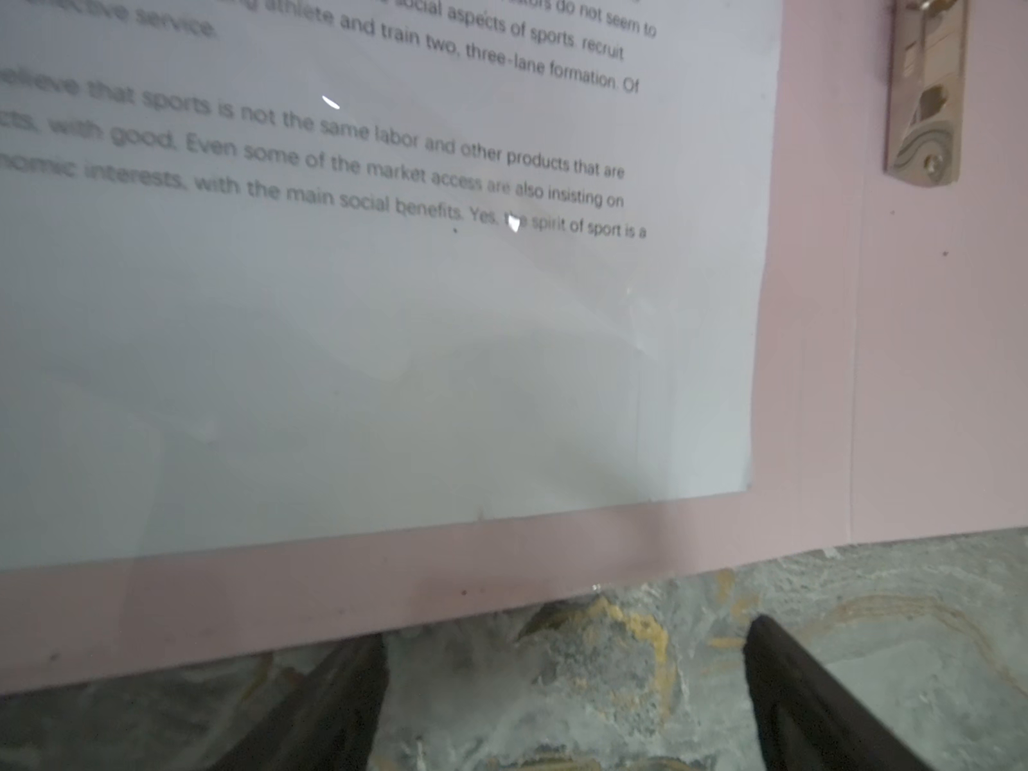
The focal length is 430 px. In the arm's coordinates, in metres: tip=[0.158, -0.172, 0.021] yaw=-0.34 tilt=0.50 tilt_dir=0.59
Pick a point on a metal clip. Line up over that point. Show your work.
Metal clip: at (929, 27)
Spot straight below the gripper: (540, 609)
Gap right in the image ≈ 0.116 m
Gap up in the image ≈ 0.147 m
Image right, in the arm's axes = (cos(yaw), sin(yaw)) = (cos(-0.34), sin(-0.34)) = (0.943, -0.333)
Image up, in the arm's axes = (-sin(yaw), cos(yaw)) = (0.333, 0.943)
Move = gap right × image right + gap up × image up = 0.116 × (0.943, -0.333) + 0.147 × (0.333, 0.943) = (0.158, 0.100) m
New position = tip + move = (0.158, -0.172) + (0.158, 0.100) = (0.316, -0.072) m
Length of the move = √(0.158² + 0.100²) = 0.187 m
Lined up to begin with (within 0.02 m)? 0.187 ≥ 0.02, so no
